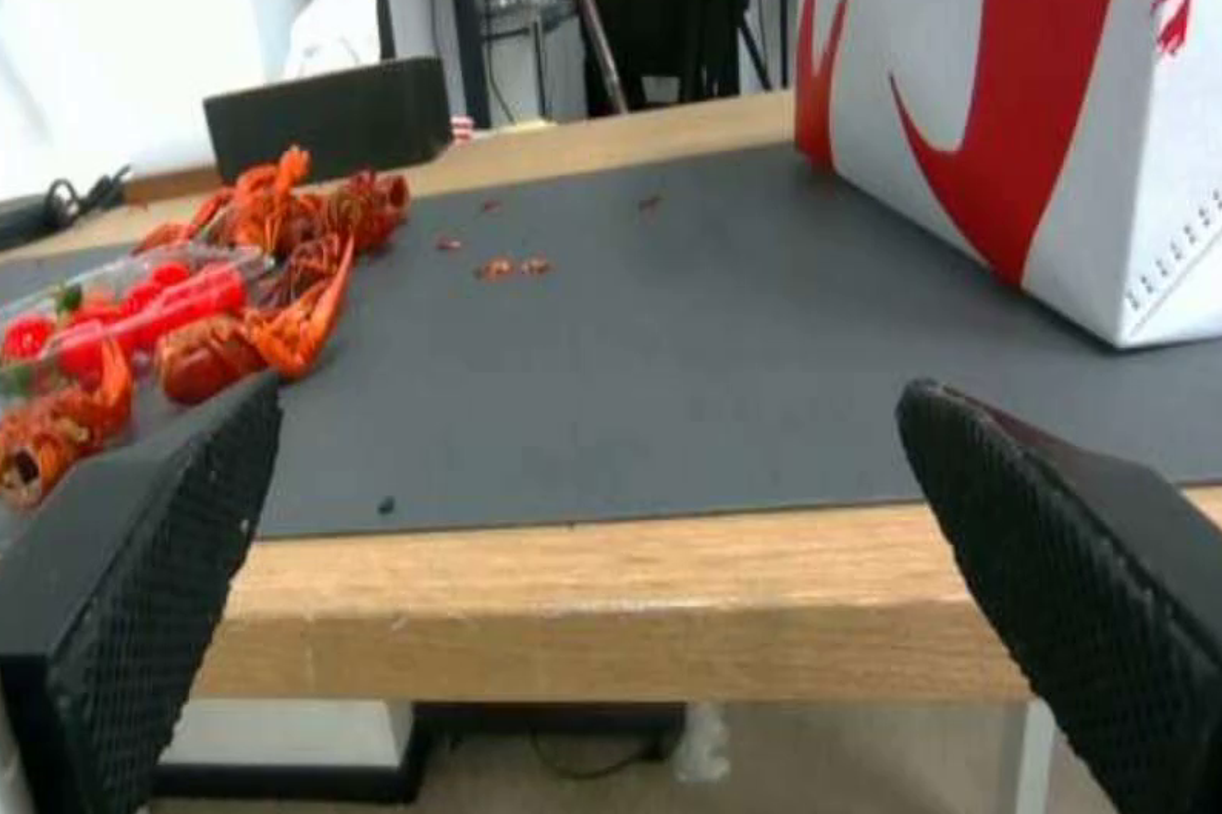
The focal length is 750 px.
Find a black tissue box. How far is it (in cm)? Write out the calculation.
Position in the image: (380, 116)
Endpoints: (214, 150), (446, 103)
Apparent size = sqrt((446 - 214)^2 + (150 - 103)^2) = 237 px
Real size: about 24.4 cm
Depth = focal length * real size / apparent size = 750 * 24.4 / 237 = 77.2 cm
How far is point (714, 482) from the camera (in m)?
0.217
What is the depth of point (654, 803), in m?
1.104
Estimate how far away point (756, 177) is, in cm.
49.0
